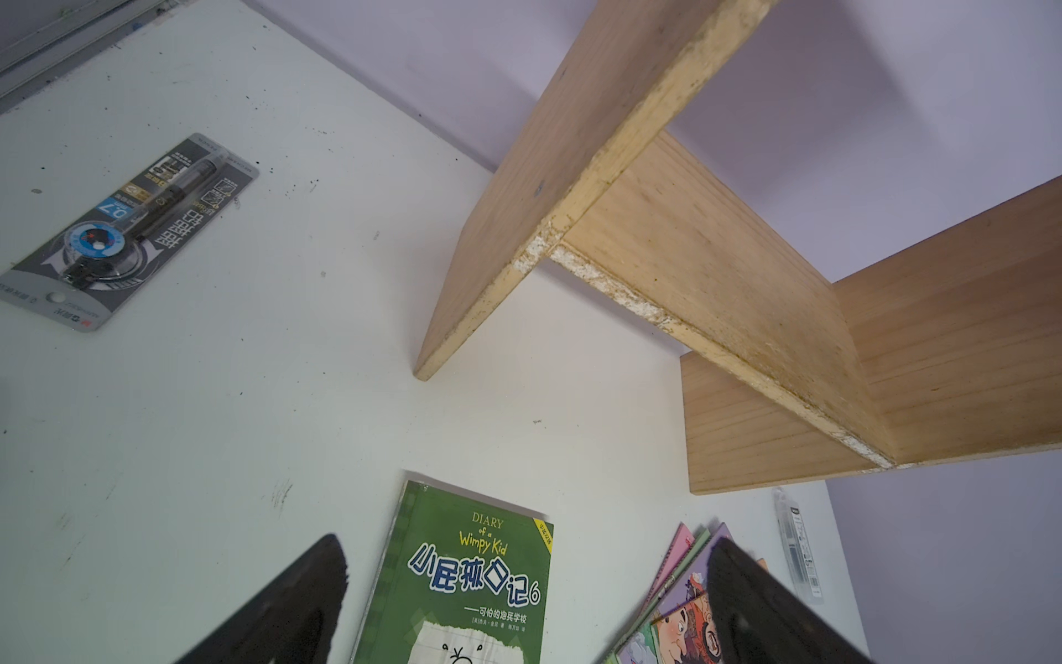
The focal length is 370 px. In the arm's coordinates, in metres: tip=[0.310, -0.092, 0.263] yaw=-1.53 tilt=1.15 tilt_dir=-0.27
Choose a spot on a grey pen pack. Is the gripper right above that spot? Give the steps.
Grey pen pack: pixel (86, 270)
Where the gripper would land: (334, 587)
Offset right in the picture ≈ -0.205 m
Offset up in the picture ≈ 0.170 m
Picture right, in the arm's axes = (cos(yaw), sin(yaw)) = (cos(-1.53), sin(-1.53)) = (0.041, -0.999)
Picture up, in the arm's axes = (-sin(yaw), cos(yaw)) = (0.999, 0.041)
Move = offset right × picture right + offset up × picture up = -0.205 × (0.041, -0.999) + 0.170 × (0.999, 0.041) = (0.161, 0.212) m
Goal = tip + move = (0.310, -0.092) + (0.161, 0.212) = (0.471, 0.120) m
Distance to move = √(0.161² + 0.212²) = 0.266 m
Lined up (within 0.02 m)? 0.266 ≥ 0.02, so no
